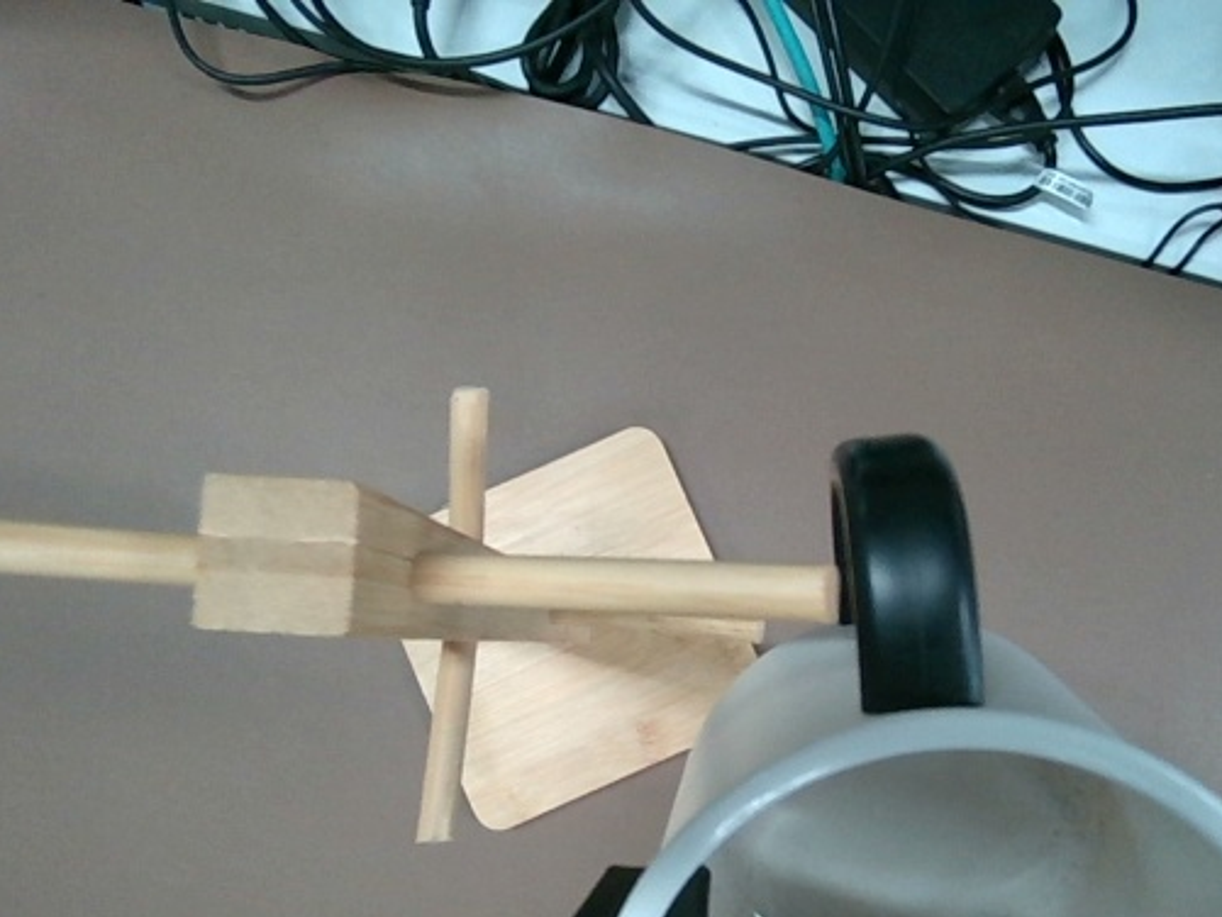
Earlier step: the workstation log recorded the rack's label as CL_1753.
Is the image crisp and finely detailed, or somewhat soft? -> Somewhat soft
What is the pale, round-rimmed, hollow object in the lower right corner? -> A mug
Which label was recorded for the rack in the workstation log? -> CL_1753
Tell me how wide the item @ <911, 571> is. -> 0.7in.
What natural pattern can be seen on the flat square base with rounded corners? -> Wood grain
For the power brick @ <940, 52> and the item @ <911, 571>, which is farther from the camera? -> The power brick.
What's the biggest dimension of the item @ <911, 571>? -> 1.6in.
What's the distance from my viewpoint to the rack peg @ <620, 588>? -> 6.4in.
